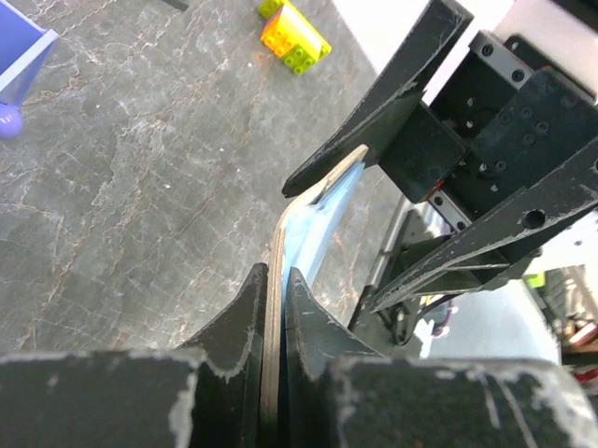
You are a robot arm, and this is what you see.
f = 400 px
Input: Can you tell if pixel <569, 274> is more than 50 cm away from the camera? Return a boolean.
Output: true
